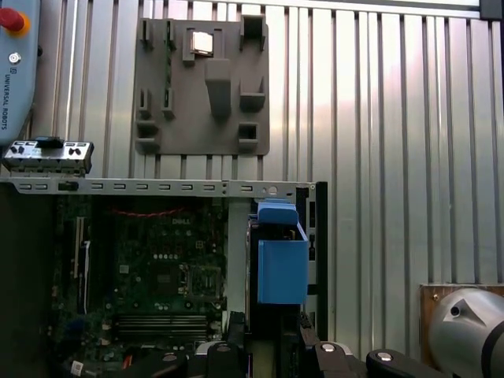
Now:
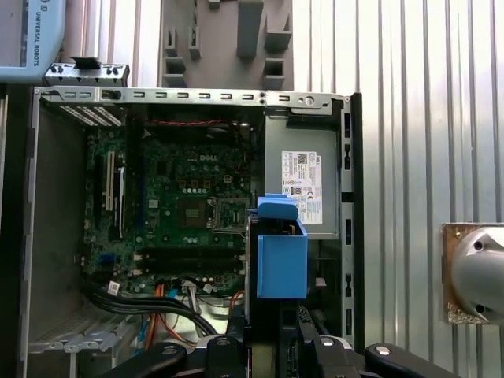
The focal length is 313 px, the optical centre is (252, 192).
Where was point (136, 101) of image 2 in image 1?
[94, 193]
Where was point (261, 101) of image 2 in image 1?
[223, 192]
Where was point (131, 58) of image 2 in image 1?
[104, 117]
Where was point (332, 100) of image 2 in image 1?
[297, 189]
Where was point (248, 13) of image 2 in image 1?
[216, 87]
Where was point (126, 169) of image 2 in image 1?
[91, 244]
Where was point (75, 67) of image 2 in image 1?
[37, 146]
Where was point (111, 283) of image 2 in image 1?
[74, 362]
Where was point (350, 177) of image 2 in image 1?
[314, 267]
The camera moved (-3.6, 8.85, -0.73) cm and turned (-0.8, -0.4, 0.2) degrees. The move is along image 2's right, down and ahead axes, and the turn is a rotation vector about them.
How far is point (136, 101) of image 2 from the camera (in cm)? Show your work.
In image 1: (94, 193)
Lens distortion: small
With the camera's turn undone = (94, 193) rotated by (0.8, 0.4, -0.2) degrees = (97, 189)
Parallax in y = 189 - 101 = 88 px
Pixels from centre = 189 - 192 = -3 px
Depth = (focal length × move down - pixels from centre × move ahead) / parallax = (313 × 8.85 - (-3) × (-0.73)) / 88 = (2770.05 - 2.19) / 88 = 2767.86 / 88 = 31.5 cm
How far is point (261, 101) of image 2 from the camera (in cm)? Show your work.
In image 1: (223, 192)
Lens distortion: small
With the camera's turn undone = (223, 192) rotated by (0.8, 0.4, -0.2) degrees = (225, 188)
Parallax in y = 188 - 101 = 87 px
Pixels from centre = 188 - 192 = -4 px
Depth = (focal length × move down - pixels from centre × move ahead) / parallax = (313 × 8.85 - (-4) × (-0.73)) / 87 = (2770.05 - 2.92) / 87 = 2767.13 / 87 = 31.8 cm
